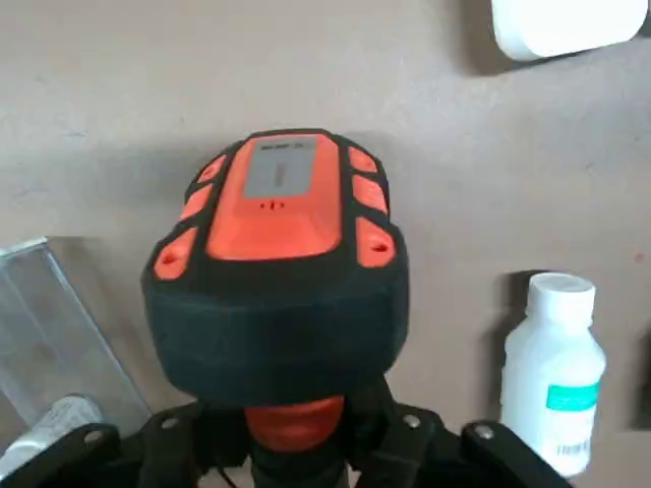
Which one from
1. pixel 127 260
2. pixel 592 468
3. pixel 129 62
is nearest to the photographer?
pixel 129 62

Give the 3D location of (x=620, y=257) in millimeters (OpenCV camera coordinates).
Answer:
(160, 5, 213)

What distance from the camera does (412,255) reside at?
0.21 metres

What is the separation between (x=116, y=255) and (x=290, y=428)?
0.511 ft

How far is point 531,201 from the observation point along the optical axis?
0.20 meters

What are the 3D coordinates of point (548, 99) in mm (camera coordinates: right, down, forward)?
(107, -73, 190)

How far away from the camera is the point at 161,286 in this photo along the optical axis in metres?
0.08

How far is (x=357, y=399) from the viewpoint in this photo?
11.7 centimetres

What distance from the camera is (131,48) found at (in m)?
0.18

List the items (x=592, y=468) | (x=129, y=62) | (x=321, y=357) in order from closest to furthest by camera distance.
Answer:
1. (x=321, y=357)
2. (x=129, y=62)
3. (x=592, y=468)

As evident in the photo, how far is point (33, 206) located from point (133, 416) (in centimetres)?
13.5

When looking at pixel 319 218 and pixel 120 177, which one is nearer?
pixel 319 218

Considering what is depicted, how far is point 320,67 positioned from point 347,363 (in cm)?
15.4

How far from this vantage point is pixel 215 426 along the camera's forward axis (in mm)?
113

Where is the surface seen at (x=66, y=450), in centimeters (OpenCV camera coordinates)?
(-6.0, 4.6, 8.9)

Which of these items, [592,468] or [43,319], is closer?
[43,319]

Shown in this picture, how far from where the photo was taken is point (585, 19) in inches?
6.30

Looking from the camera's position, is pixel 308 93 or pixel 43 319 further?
pixel 43 319

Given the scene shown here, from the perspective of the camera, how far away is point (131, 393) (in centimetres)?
23.6

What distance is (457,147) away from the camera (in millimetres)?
196

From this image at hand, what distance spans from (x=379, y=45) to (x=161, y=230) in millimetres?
144

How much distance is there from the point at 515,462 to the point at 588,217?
167 millimetres

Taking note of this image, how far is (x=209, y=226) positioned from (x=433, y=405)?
201 millimetres
